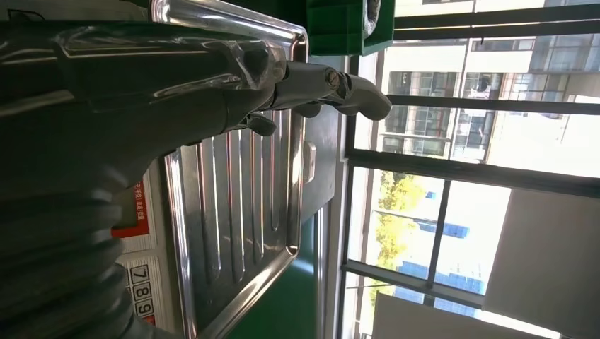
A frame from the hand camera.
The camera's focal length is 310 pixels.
In this image, the depth of the point at <135, 212> is roughly 202 mm.
In this image, the depth of the point at <137, 232> is roughly 207 mm.
In this image, the depth of the point at <166, 229> is roughly 218 mm.
The straight-line distance between the point at <135, 212> and the point at <166, 229> is 26 mm.
